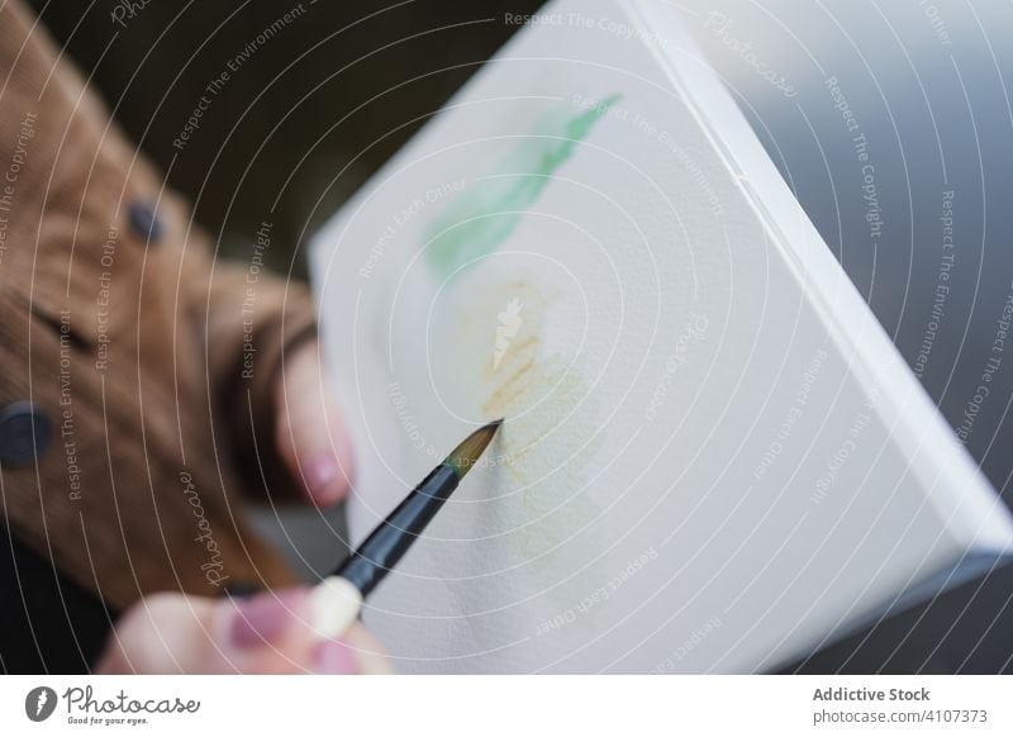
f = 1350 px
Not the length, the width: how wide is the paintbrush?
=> 0.008 m
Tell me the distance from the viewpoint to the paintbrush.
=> 0.281 m
